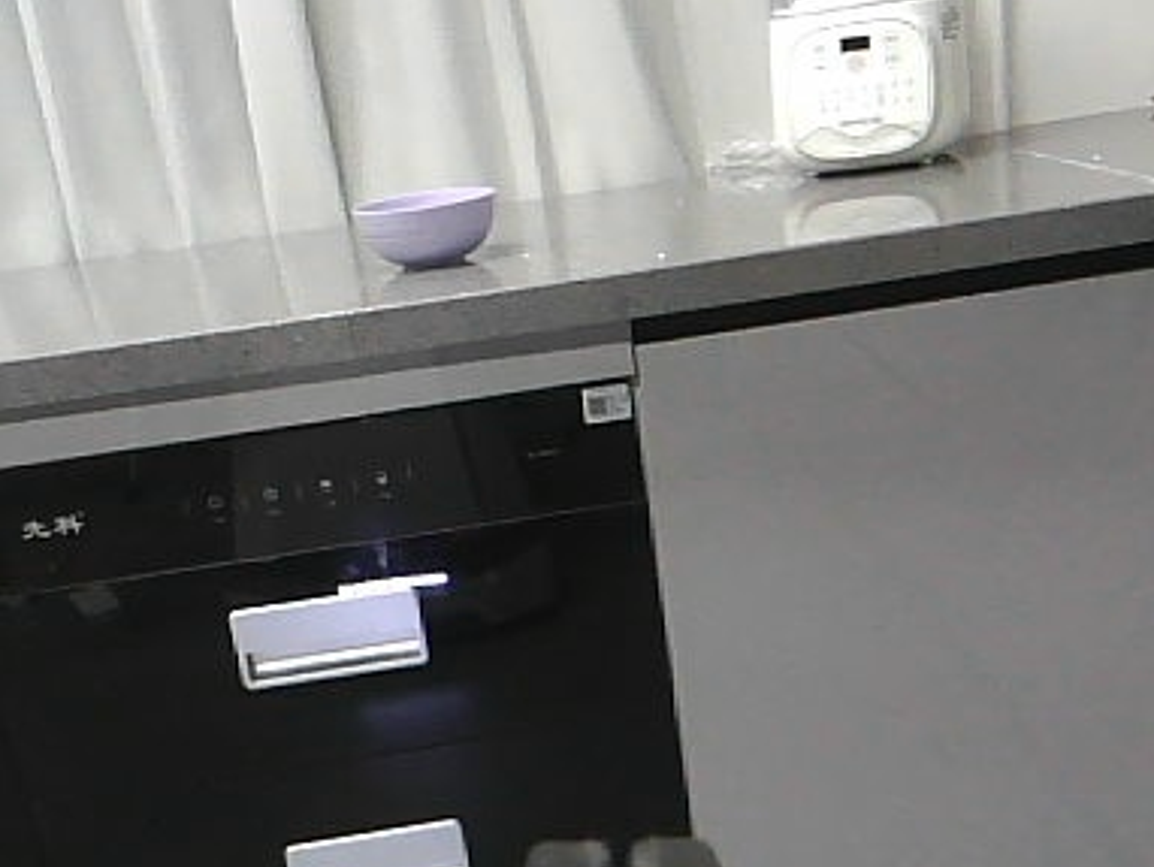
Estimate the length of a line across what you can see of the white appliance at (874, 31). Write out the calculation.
True size ≈ 19.5 cm
Endpoints: (772, 37), (962, 26)
Size in pixels = √((962 - 772)² + (37 - 26)²) = 190 px
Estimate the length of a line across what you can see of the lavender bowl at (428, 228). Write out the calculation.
True size ≈ 11.8 cm
Endpoints: (362, 238), (491, 220)
Size in pixels = √((491 - 362)² + (238 - 220)²) = 130 px
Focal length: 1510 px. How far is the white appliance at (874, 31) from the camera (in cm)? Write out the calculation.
Distance from the camera = focal length × true size / size in pixels = 1510 × 19.5 / 190 = 155.0 cm
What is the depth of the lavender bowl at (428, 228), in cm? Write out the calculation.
Distance from the camera = focal length × true size / size in pixels = 1510 × 11.8 / 130 = 137.1 cm
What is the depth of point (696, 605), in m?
1.324
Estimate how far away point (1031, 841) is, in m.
1.465
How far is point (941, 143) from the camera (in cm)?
158.5
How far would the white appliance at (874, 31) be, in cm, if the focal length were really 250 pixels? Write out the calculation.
Distance from the camera = focal length × true size / size in pixels = 250 × 19.5 / 190 = 25.7 cm
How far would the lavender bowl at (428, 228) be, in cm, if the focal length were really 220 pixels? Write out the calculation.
Distance from the camera = focal length × true size / size in pixels = 220 × 11.8 / 130 = 20.0 cm
